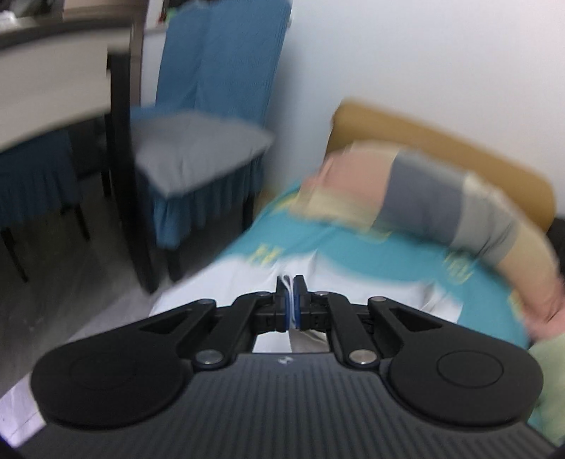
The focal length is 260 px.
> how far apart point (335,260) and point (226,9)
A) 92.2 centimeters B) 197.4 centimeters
A)
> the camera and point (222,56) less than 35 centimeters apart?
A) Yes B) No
B)
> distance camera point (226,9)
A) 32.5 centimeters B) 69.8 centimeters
B)
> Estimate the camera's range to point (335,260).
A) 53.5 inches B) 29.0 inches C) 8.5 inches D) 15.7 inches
D)
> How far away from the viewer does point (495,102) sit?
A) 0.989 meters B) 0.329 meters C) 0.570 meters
C)
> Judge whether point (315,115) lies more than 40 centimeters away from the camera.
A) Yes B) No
A)
